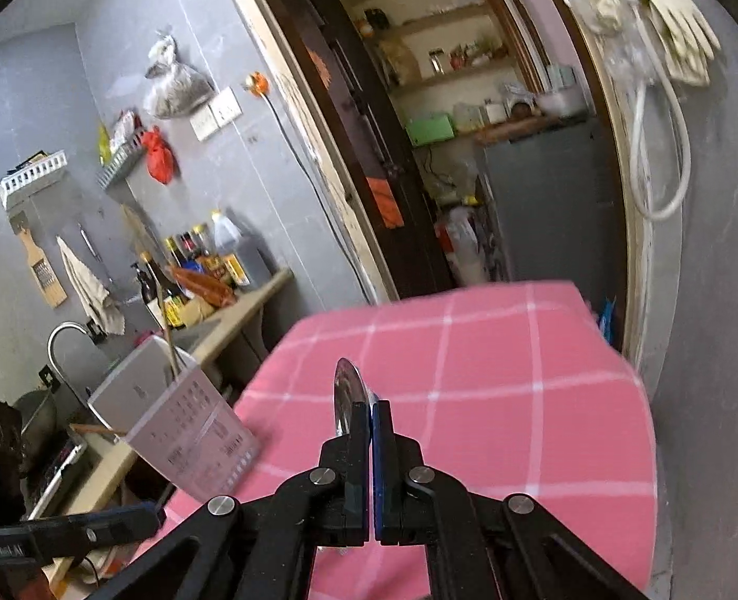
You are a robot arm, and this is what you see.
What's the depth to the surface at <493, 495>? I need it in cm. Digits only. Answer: 18.4
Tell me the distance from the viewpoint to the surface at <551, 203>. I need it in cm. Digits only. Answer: 92.9
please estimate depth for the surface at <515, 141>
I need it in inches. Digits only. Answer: 33.8
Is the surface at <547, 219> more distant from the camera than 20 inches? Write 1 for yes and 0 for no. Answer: 1
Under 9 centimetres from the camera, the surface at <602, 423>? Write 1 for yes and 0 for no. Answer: 0
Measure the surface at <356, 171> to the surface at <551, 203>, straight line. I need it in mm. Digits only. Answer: 648
